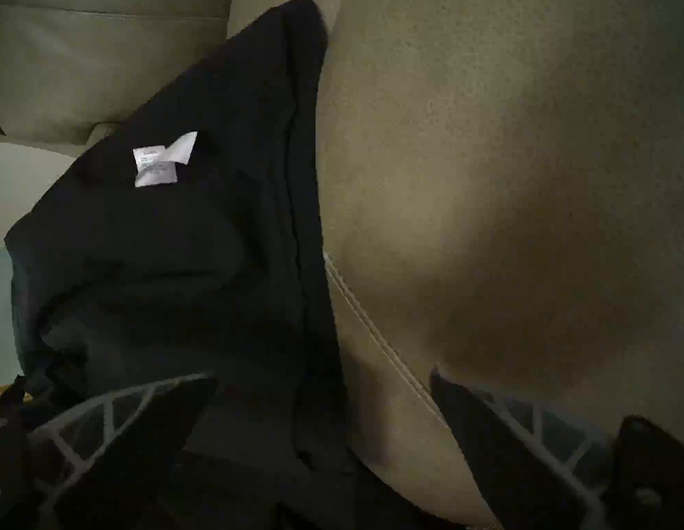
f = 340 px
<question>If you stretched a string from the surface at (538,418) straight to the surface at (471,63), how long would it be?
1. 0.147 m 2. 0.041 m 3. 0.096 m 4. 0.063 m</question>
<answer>3.</answer>
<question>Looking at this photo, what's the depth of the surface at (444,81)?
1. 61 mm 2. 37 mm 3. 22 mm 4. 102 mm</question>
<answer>4.</answer>
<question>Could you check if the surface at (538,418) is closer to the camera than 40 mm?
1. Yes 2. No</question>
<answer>2.</answer>
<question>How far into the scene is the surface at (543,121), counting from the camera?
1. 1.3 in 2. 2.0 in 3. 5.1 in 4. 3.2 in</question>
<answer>4.</answer>
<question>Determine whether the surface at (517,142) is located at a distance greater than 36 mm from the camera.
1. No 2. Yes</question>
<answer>2.</answer>
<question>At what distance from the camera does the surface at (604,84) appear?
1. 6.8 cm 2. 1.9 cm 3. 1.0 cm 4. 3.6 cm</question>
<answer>1.</answer>
